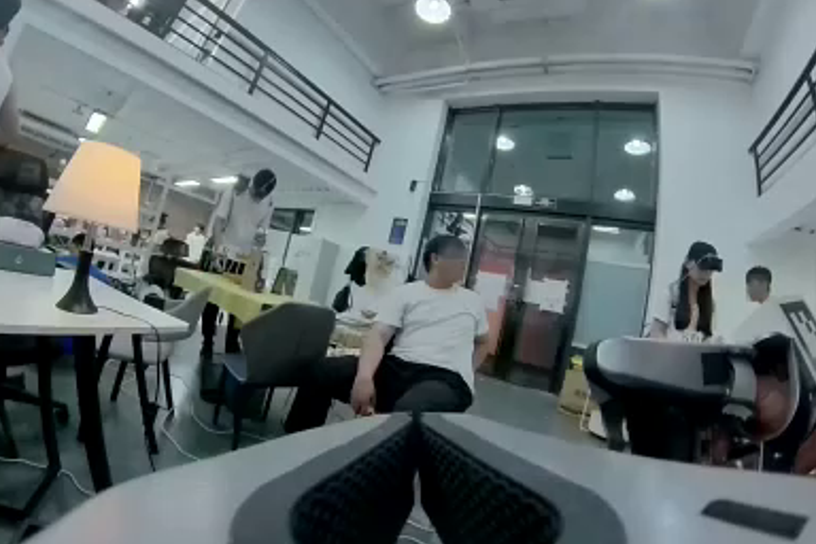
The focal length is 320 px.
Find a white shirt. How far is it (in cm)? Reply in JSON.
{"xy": [438, 324], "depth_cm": 149.3}
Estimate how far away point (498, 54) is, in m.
4.38
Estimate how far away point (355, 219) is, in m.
5.46
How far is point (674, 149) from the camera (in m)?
3.41
